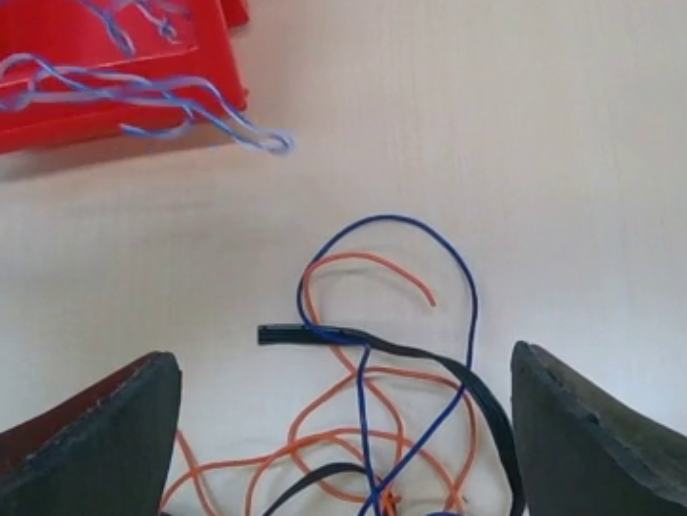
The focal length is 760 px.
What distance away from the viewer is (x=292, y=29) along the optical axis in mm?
322

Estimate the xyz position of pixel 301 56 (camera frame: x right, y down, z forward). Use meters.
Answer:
(-0.017, -0.085, 0.318)

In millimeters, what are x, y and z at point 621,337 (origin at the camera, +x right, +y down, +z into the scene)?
(101, 29, 269)

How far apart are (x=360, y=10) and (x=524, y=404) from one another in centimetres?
22.9

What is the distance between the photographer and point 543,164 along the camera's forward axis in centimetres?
29.1

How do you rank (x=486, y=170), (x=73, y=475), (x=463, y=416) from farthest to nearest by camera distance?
1. (x=486, y=170)
2. (x=463, y=416)
3. (x=73, y=475)

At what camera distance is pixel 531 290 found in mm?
278

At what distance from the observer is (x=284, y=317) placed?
0.944 feet

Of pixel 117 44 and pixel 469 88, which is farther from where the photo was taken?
pixel 117 44

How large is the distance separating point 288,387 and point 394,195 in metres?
0.085

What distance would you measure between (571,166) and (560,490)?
0.200 m

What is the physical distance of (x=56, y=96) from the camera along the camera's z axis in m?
0.281

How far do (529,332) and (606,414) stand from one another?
17.4 centimetres

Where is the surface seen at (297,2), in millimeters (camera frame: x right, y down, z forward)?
(-19, -110, 326)

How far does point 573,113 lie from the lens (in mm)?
296

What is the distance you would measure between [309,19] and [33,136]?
0.122 m

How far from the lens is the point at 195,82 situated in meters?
0.283

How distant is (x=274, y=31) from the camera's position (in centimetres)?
32.3

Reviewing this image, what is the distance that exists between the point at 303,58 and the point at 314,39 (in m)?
0.010

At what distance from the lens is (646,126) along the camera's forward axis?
290 mm

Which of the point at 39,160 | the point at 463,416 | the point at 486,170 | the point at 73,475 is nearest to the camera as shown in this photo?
the point at 73,475

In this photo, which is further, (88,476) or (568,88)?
(568,88)

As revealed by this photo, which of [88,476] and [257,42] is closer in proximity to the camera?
[88,476]
